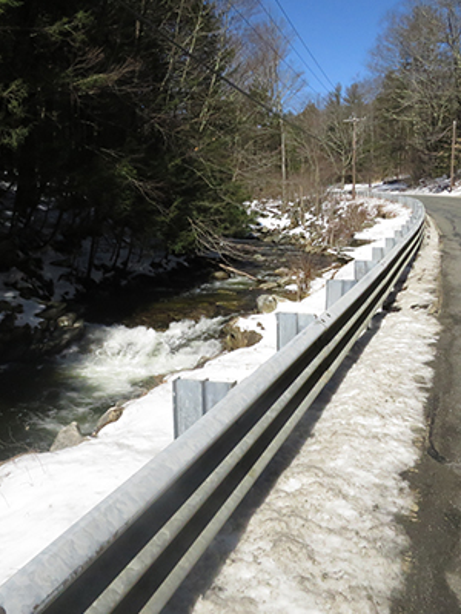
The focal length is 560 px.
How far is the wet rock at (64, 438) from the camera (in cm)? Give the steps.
Endpoints: (48, 449), (82, 433)
Real span ≈ 30.4 cm
Span in pixels = √((82 − 48)² + (449 − 433)²) = 38 px
Distance = focal length × real span / span in pixels = 560 × 30.4 / 38 = 448.0 cm
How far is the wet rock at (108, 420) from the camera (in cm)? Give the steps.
Endpoints: (92, 433), (123, 410)
Real span ≈ 33.2 cm
Span in pixels = √((123 − 92)² + (433 − 410)²) = 39 px
Distance = focal length × real span / span in pixels = 560 × 33.2 / 39 = 476.7 cm
